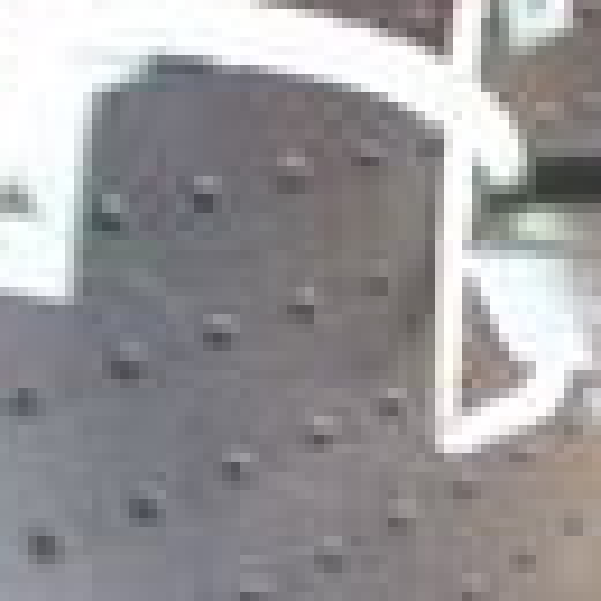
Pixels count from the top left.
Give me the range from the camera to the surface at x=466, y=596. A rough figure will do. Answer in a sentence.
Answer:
It's about 278 mm away.
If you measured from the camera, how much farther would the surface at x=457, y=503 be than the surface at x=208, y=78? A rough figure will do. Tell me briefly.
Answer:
By about 49 mm.
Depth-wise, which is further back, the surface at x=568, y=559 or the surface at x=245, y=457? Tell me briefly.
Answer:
The surface at x=568, y=559.
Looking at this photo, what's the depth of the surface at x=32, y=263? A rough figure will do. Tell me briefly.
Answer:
Close to 194 mm.
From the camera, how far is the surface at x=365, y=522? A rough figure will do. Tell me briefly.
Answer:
Roughly 251 mm from the viewpoint.
